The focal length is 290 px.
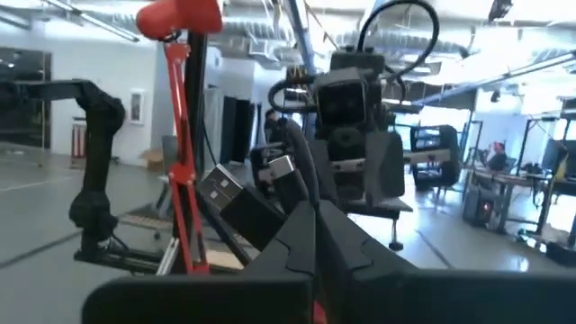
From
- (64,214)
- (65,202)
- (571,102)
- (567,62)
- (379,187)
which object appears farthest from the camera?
(571,102)

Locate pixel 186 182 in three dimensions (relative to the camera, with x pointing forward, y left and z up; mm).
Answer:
(561, 190, -36)

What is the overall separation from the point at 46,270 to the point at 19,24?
5142 mm

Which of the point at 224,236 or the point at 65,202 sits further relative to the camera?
the point at 65,202

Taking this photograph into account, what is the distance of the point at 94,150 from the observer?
68.7 cm

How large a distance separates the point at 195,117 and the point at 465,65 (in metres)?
5.161

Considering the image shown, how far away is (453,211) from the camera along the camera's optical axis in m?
5.185

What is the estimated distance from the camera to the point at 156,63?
4.983 meters

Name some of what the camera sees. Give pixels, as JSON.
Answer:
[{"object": "black USB cable", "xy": [255, 213]}]

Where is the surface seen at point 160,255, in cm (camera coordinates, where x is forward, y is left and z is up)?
(77.0, 33.1, -24.2)

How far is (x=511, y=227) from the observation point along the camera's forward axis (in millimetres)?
4220

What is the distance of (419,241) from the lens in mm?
3650

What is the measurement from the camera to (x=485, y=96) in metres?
4.783

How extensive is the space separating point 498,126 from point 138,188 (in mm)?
5747

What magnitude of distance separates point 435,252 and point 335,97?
3.670 m

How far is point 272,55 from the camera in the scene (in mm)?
5186

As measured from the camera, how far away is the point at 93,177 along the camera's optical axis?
2.285 feet

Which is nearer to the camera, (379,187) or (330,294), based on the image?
(330,294)
